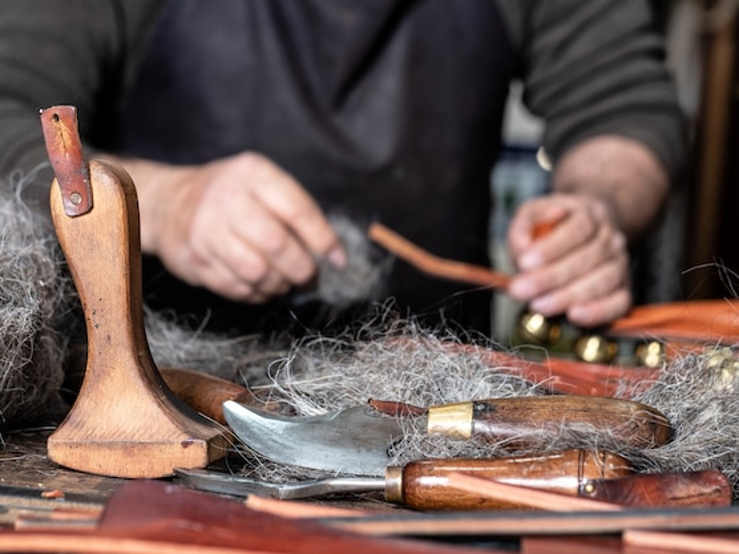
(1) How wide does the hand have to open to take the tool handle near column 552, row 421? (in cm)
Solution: 2.1 centimeters
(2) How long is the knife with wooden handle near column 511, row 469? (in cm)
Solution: 22.3 centimeters
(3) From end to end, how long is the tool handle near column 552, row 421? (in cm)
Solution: 10.5 centimeters
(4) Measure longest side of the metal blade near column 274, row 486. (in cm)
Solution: 8.7 centimeters
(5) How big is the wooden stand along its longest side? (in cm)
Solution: 16.9 centimeters
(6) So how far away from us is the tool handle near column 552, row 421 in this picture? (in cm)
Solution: 63.3 centimeters
